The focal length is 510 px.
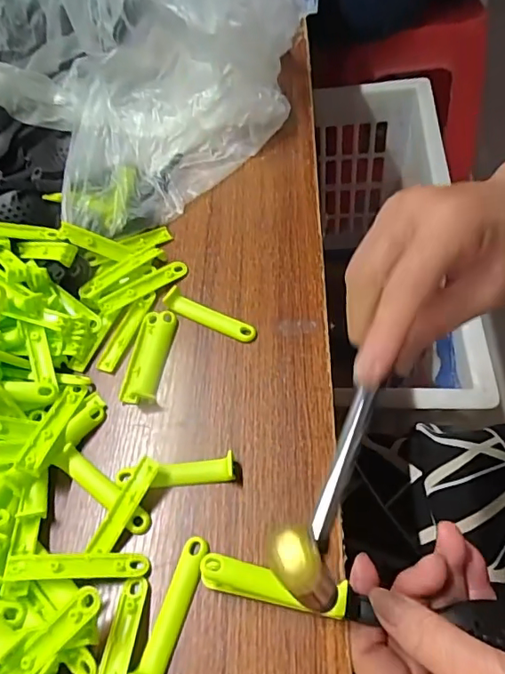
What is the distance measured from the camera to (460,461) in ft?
1.403

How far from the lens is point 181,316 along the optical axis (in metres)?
0.388

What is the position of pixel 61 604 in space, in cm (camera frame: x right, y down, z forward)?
(-10.4, 14.6, 26.8)

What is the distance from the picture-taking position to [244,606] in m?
0.268

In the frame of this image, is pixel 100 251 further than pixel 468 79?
No

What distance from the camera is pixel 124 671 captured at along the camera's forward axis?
247 mm

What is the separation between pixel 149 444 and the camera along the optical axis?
0.331 m

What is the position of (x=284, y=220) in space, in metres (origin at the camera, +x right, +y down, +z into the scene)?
(0.026, -0.097, 0.432)

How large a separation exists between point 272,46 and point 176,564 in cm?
48.5

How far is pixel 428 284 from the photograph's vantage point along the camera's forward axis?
0.809ft

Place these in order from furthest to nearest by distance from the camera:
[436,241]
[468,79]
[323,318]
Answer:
[468,79] → [323,318] → [436,241]

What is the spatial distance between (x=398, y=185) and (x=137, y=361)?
82.8 centimetres

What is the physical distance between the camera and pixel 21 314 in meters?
0.361

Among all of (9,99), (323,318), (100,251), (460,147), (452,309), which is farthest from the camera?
(460,147)

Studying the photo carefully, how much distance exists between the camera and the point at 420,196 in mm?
266

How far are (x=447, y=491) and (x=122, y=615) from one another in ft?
0.898

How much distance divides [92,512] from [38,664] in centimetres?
8.4

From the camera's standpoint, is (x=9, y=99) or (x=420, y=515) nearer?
(x=420, y=515)

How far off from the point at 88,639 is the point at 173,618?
4.4 centimetres

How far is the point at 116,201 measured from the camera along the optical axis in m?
0.433

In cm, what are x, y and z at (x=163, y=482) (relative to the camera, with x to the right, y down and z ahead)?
(-5.6, 9.1, 31.3)

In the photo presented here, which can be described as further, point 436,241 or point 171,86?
point 171,86

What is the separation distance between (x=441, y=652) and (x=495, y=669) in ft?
0.071
